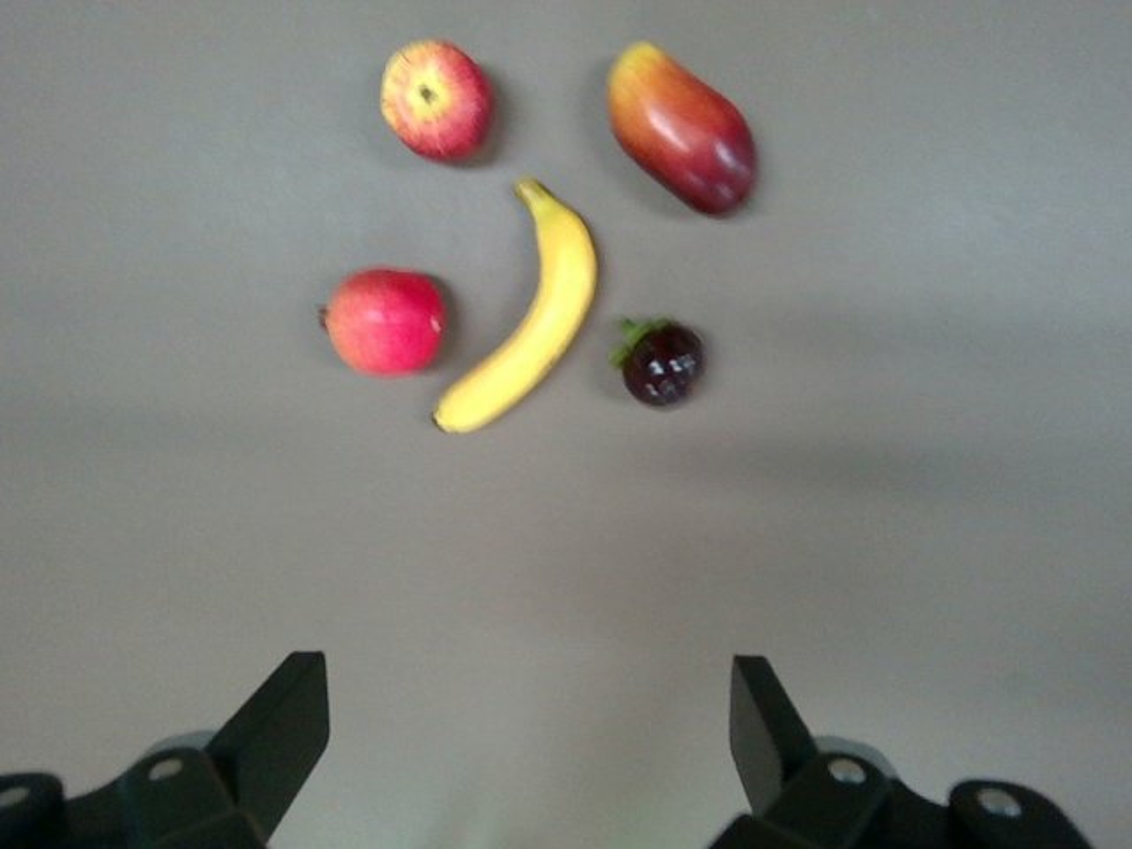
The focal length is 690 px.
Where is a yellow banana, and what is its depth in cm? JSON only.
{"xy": [533, 319], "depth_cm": 48.2}
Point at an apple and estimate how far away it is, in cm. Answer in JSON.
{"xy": [437, 101], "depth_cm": 42.2}
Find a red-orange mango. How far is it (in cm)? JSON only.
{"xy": [680, 128], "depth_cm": 42.4}
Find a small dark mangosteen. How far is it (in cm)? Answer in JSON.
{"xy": [662, 359], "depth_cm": 46.5}
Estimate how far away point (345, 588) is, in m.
0.58
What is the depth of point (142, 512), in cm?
57.7
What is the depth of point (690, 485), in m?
0.54
